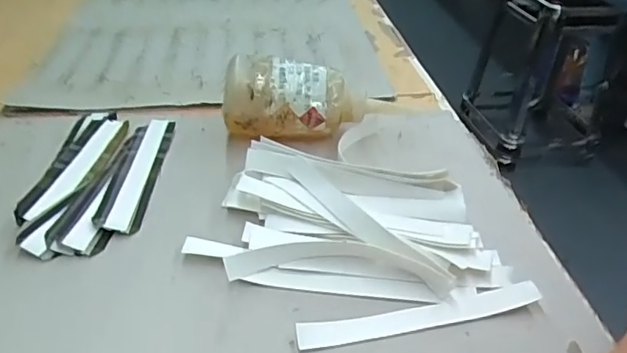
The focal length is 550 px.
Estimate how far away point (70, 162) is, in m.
0.422
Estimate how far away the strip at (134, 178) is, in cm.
42.1
